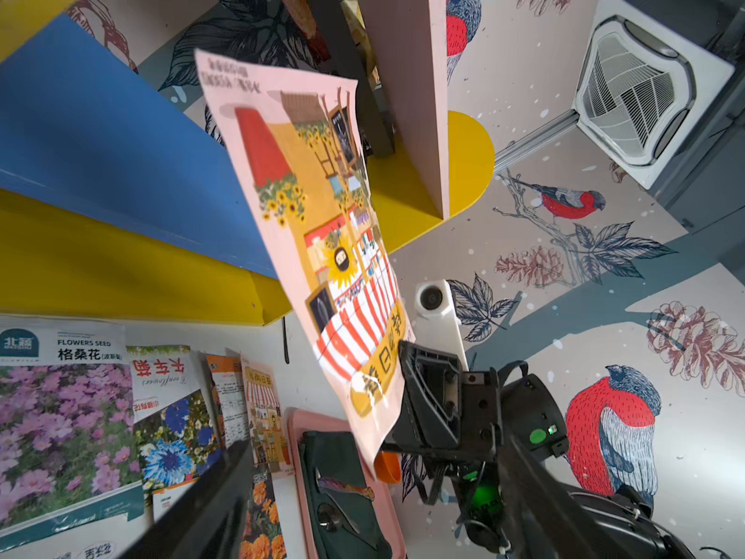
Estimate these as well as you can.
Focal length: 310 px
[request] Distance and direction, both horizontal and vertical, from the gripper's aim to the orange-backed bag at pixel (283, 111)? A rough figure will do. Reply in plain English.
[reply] Aligning the claw with the orange-backed bag in the gripper's frame takes 4cm to the left and 9cm up.
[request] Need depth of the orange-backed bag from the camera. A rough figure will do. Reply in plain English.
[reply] The orange-backed bag appears at a camera distance of 13cm.
